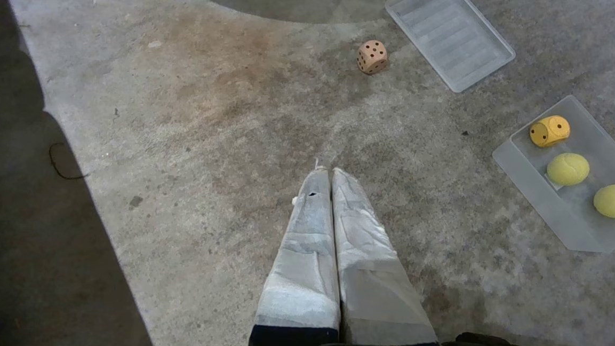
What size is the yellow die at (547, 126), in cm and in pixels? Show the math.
True size ≈ 5.6 cm
Endpoints: (544, 118), (555, 143)
Apparent size = sqrt((555 - 544)^2 + (143 - 118)^2) = 27 px
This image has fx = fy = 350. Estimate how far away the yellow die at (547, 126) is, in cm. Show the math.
Depth = focal length * true size / apparent size = 350 * 5.6 / 27 = 72.6 cm
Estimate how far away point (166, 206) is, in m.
0.66
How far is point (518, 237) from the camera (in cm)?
69.0
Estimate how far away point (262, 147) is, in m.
0.70
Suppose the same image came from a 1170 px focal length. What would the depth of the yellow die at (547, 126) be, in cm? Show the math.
Depth = focal length * true size / apparent size = 1170 * 5.6 / 27 = 242.7 cm
